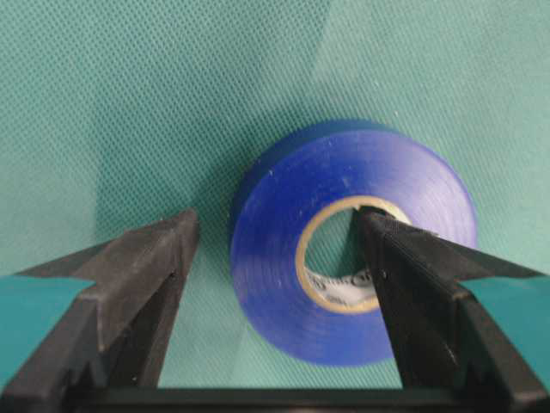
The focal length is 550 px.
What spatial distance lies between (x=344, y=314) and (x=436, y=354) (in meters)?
0.05

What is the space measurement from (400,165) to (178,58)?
0.07 metres

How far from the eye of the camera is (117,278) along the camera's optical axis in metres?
0.11

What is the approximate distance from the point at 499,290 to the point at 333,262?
0.09 meters

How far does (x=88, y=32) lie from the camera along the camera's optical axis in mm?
148

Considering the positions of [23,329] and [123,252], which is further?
[123,252]

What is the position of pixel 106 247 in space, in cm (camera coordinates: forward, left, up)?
(12.9, 3.8, -1.1)

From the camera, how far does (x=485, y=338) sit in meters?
0.09

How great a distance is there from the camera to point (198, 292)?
17.6cm

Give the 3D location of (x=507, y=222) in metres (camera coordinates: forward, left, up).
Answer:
(0.185, -0.082, -0.007)

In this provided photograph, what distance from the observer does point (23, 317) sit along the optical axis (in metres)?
0.09

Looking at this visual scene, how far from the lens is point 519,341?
0.284 ft

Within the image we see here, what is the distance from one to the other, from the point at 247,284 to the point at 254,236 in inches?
0.58

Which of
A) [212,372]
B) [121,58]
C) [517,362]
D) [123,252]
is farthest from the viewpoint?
[212,372]

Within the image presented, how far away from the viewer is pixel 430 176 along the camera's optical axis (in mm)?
156

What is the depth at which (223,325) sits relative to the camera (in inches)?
7.13

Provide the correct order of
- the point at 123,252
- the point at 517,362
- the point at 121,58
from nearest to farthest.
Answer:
the point at 517,362
the point at 123,252
the point at 121,58

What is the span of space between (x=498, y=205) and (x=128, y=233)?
4.76 inches

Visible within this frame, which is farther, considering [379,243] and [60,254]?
[60,254]

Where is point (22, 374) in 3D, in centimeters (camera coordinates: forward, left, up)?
(7.8, 3.5, -2.4)

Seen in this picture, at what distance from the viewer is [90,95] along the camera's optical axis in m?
0.15

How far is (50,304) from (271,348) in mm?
105
